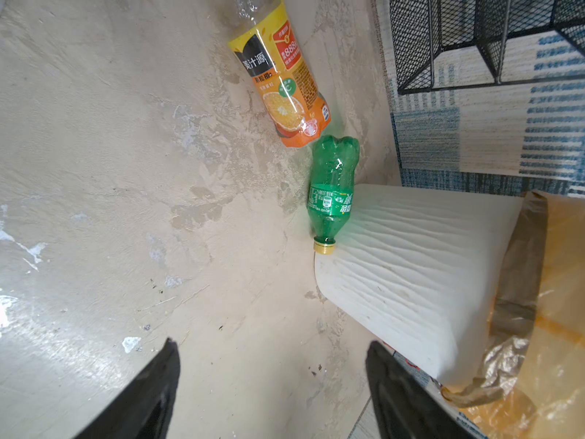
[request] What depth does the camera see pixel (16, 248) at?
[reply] 0.170 m
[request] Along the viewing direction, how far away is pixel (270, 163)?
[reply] 0.315 m
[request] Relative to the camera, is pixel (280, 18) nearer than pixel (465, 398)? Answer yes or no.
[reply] yes
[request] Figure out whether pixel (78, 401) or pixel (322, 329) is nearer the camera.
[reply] pixel (78, 401)
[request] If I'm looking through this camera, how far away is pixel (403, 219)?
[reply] 0.336 m
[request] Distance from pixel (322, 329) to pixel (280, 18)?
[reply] 0.469 m
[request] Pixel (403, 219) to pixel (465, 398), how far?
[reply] 0.185 m
